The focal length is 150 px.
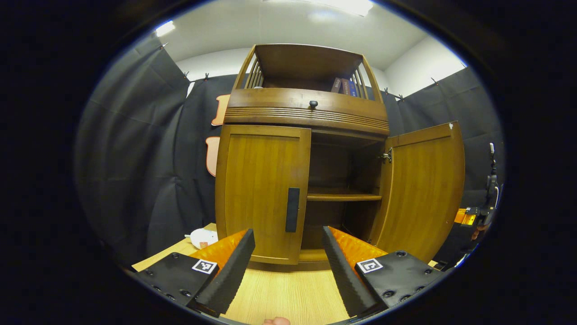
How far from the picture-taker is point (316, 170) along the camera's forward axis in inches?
30.38

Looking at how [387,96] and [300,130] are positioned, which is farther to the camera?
[387,96]

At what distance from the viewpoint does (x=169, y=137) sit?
0.762m

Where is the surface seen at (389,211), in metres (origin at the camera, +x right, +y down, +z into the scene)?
(0.324, 0.167, 0.350)

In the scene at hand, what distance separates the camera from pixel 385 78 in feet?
3.542

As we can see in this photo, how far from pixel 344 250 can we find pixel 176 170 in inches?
44.28

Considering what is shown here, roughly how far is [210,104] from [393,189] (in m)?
1.259

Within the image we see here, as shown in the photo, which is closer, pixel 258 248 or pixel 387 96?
pixel 258 248

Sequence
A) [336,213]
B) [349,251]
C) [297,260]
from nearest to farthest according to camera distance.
1. [349,251]
2. [297,260]
3. [336,213]

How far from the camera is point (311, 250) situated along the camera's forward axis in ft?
1.655

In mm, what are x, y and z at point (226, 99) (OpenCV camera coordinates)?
(-455, -563, 918)

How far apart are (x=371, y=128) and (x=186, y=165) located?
1.138 meters

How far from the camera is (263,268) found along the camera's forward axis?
44.0 centimetres

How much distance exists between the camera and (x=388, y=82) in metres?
1.056

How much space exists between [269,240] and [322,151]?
1.878 ft

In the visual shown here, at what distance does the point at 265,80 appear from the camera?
81.5 centimetres

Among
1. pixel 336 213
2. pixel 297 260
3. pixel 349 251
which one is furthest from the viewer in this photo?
pixel 336 213

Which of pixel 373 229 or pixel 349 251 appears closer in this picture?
pixel 349 251

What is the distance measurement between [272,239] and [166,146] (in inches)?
38.11

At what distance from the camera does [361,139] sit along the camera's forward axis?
0.456 m

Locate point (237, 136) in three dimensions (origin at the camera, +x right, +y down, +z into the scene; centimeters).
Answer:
(-15.1, -9.9, 41.3)

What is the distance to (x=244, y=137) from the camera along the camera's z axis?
0.414 meters

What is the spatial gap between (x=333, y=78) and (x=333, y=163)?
0.634 meters
